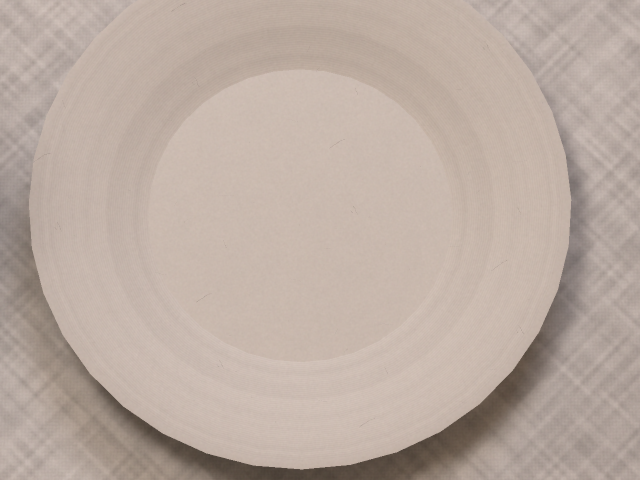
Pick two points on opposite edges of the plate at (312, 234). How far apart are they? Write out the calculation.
Real size: about 19.4 cm
Edge pixels: (31, 234), (568, 234)
Apparent size = 568 - 31 = 537 px
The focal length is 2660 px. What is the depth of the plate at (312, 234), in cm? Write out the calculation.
Distance = focal length * real size / apparent size = 2660 * 19.4 / 537 = 96.1 cm
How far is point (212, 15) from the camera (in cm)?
99.2
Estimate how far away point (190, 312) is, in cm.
97.3
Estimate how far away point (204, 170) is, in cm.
98.7
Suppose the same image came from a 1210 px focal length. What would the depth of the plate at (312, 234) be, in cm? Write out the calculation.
Distance = focal length * real size / apparent size = 1210 * 19.4 / 537 = 43.7 cm
